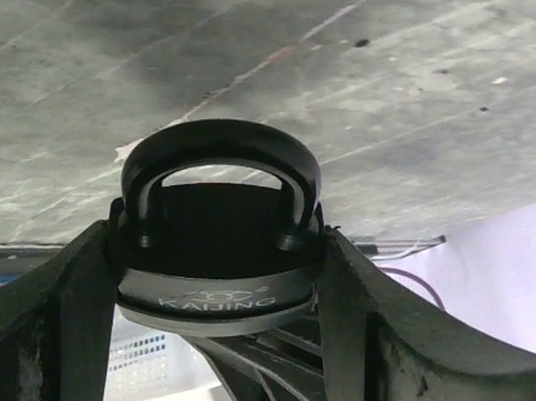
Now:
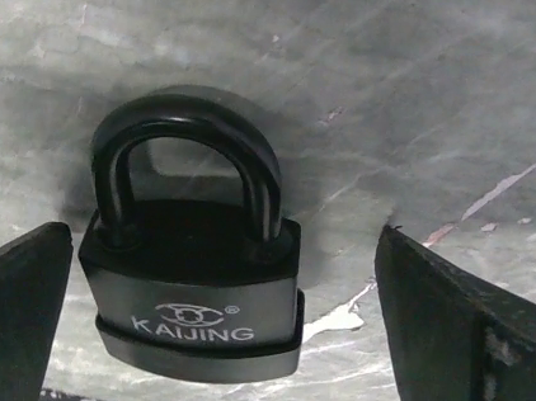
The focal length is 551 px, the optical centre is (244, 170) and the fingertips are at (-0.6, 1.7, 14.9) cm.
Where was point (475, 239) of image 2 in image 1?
[303, 57]
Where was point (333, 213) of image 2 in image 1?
[197, 38]
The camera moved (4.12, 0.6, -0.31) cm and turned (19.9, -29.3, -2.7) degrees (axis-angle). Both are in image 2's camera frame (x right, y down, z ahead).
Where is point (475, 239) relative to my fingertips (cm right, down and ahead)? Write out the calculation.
Same point in image 1: (303, 57)
Lens distortion: small
With the camera's turn undone = (303, 57) rotated by (-19.9, 29.3, 2.7) degrees = (638, 263)
Disparity in x = 638 - 475 = 163 px
Pixels from centre = 638 - 244 = 394 px
Depth = (focal length · move right - pixels from centre · move ahead) / disparity = (551 · 4.12 - 394 · (-0.31)) / 163 = (2270.12 - (-122.14)) / 163 = 2392.26 / 163 = 14.7 cm
Right of the camera = (x - centre x) · depth / focal length = (475 - 244) · 14.7 / 551 = 6.2 cm
Down from the camera = (y - centre y) · depth / focal length = (239 - 170) · 14.7 / 551 = 1.8 cm
From the fingertips = (right, down, depth) - fingertips = (6.2, 1.8, 14.7) - (-0.6, 1.7, 14.9) = (6.8, 0.1, -0.2) cm
Between the fingers? no
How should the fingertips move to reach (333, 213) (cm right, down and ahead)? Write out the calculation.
Same point in image 1: (197, 38)
Lens distortion: small
With the camera's turn undone = (197, 38) rotated by (-19.9, 29.3, 2.7) degrees = (497, 238)
Disparity in x = 497 - 333 = 164 px
Pixels from centre = 497 - 244 = 253 px
Depth = (focal length · move right - pixels from centre · move ahead) / disparity = (551 · 4.12 - 253 · (-0.31)) / 164 = (2270.12 - (-78.43)) / 164 = 2348.55 / 164 = 14.3 cm
Right of the camera = (x - centre x) · depth / focal length = (333 - 244) · 14.3 / 551 = 2.3 cm
Down from the camera = (y - centre y) · depth / focal length = (213 - 170) · 14.3 / 551 = 1.1 cm
From the fingertips = (right, down, depth) - fingertips = (2.3, 1.1, 14.3) - (-0.6, 1.7, 14.9) = (2.9, -0.6, -0.6) cm
Between the fingers? maybe
